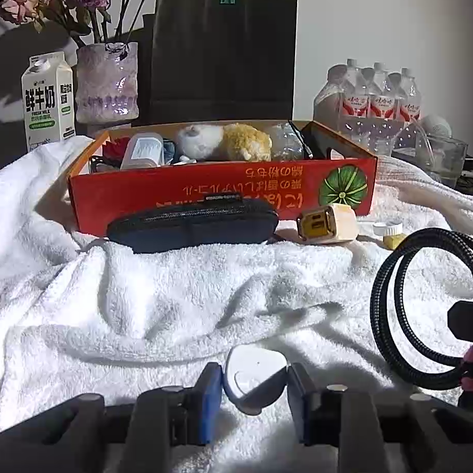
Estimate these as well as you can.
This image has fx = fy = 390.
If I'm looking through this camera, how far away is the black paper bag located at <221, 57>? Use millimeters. 577
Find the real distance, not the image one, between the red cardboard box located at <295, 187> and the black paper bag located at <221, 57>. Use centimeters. 35.8
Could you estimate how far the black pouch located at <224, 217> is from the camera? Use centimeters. 29.6
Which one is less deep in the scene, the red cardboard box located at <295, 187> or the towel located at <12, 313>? towel
